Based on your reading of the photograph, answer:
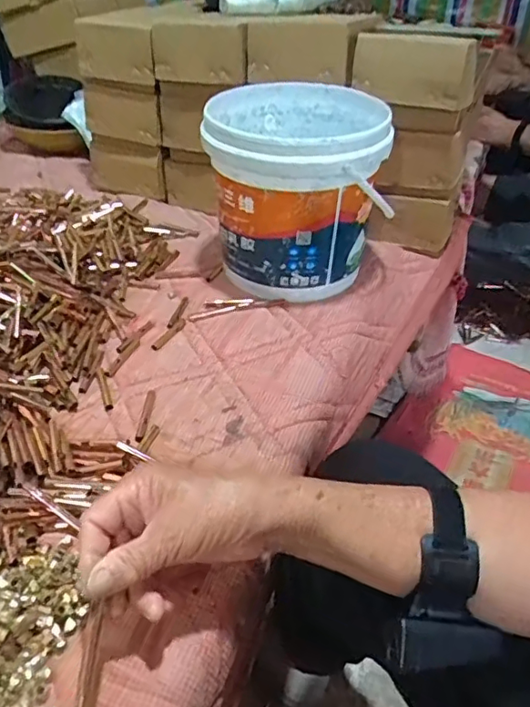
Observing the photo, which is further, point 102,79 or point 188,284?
point 102,79

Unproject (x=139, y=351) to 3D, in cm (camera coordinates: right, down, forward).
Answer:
(-13.1, -0.2, 58.7)

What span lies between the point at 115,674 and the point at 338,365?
351 millimetres

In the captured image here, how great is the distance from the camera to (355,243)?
2.146 feet

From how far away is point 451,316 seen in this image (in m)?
1.091

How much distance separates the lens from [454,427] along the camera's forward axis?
1176mm

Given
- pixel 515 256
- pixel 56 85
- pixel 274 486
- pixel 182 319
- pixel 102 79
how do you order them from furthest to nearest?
1. pixel 515 256
2. pixel 56 85
3. pixel 102 79
4. pixel 182 319
5. pixel 274 486

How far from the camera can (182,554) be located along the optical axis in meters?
0.330

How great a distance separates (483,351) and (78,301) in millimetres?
1082

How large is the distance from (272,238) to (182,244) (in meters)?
0.208

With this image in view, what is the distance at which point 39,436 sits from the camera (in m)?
0.480

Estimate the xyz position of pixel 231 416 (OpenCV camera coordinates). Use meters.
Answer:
(-0.030, 0.058, 0.514)

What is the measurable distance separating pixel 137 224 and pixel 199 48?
23.8 cm

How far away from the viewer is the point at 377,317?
695 mm

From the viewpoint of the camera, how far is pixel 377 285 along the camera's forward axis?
710 millimetres

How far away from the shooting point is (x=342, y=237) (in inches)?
24.92

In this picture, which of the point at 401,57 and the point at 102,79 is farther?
the point at 102,79

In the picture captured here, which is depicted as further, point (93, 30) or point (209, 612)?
point (93, 30)

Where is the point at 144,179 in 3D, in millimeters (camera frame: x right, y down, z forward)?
(-189, -271, 876)

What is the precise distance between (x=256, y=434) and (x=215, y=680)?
0.196 metres

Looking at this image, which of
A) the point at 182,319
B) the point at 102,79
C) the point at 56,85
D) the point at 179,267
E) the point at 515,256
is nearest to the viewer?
the point at 182,319

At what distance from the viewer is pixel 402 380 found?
3.639ft

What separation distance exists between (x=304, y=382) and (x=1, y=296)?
0.328 meters
